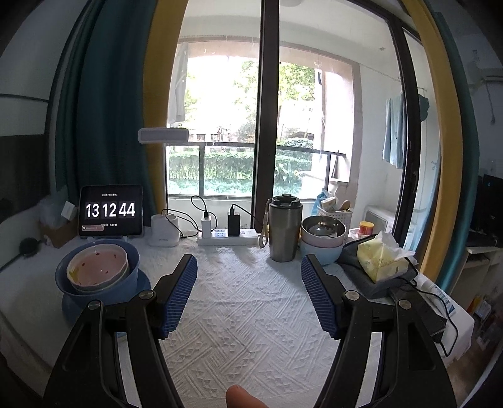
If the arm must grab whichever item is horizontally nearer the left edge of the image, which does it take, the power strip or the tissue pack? the power strip
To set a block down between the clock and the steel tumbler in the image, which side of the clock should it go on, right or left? right
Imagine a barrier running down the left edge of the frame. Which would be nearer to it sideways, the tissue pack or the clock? the clock
